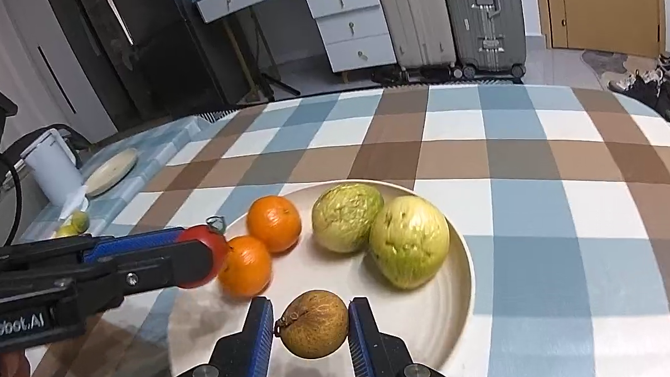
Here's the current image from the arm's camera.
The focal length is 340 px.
In camera coordinates, the small brown fruit at 313,324 has a depth of 12.1 cm.
From the image, the width of the small brown fruit at 313,324 is estimated at 2.8 cm.
